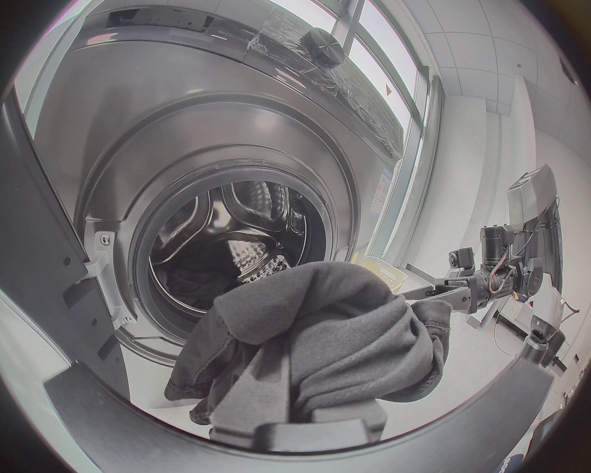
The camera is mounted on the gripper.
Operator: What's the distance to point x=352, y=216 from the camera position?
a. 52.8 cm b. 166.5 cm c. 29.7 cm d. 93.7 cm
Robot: c
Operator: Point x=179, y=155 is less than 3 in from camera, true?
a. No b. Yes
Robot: a
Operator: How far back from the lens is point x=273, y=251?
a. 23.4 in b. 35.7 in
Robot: a
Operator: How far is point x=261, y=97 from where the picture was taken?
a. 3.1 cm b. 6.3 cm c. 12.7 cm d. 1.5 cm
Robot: c
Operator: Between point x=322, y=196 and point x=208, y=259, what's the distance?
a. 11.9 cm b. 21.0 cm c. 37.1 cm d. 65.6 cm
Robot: c
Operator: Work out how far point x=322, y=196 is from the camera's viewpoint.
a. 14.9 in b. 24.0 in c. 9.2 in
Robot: c
